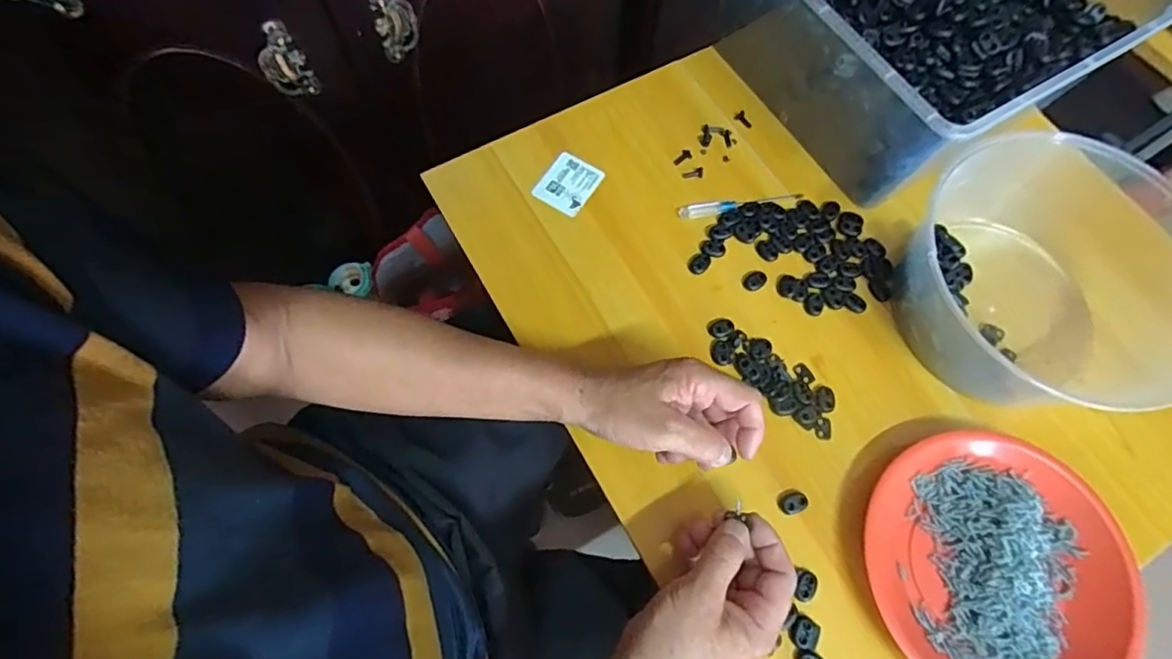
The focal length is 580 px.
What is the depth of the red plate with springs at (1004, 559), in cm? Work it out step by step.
Edge pixels: (863, 555), (1134, 555)
Real size ≈ 19.9 cm
Size in the image = 1134 - 863 = 271 px
Depth = focal length × real size / size in the image = 580 × 19.9 / 271 = 42.6 cm
